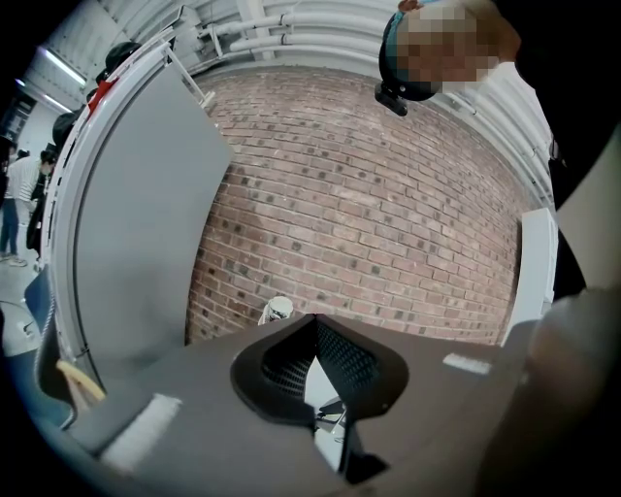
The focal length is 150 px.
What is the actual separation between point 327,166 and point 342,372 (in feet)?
2.335

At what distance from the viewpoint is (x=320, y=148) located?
0.637 metres

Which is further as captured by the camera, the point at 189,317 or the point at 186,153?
the point at 189,317

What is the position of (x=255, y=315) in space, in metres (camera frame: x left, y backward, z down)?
(0.253, -0.598, 0.321)

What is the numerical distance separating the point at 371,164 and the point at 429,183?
33.3 centimetres

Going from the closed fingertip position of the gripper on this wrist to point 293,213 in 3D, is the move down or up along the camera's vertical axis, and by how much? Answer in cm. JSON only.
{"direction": "up", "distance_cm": 18.9}

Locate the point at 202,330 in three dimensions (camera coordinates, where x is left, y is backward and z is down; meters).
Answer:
(0.574, -0.599, 0.451)

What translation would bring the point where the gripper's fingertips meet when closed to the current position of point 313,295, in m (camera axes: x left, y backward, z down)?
(0.000, -0.487, 0.161)

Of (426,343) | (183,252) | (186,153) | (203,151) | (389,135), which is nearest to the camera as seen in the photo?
(426,343)

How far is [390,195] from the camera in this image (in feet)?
2.010

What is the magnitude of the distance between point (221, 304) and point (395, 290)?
80.3cm

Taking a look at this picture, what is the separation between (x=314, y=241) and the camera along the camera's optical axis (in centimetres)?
61.1

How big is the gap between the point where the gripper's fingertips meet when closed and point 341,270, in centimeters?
50.6

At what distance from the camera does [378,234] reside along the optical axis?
1.981 feet

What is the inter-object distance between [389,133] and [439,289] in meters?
0.860

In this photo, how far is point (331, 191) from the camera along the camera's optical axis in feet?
2.039

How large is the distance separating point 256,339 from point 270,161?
2.457 feet

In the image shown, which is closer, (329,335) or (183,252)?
(329,335)

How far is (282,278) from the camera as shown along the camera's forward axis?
1.987ft

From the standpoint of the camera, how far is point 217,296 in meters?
0.609

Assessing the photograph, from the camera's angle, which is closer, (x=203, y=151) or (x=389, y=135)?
(x=203, y=151)

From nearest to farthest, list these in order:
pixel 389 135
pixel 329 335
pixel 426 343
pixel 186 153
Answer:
pixel 426 343 < pixel 329 335 < pixel 186 153 < pixel 389 135

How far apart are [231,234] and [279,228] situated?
0.767 feet

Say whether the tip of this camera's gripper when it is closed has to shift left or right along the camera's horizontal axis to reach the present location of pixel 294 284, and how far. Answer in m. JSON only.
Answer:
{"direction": "left", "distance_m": 0.082}

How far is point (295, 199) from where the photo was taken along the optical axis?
2.049 ft

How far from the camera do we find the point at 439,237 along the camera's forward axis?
59.3 cm

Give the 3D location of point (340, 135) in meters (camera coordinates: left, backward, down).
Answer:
(-0.143, -0.639, -0.555)
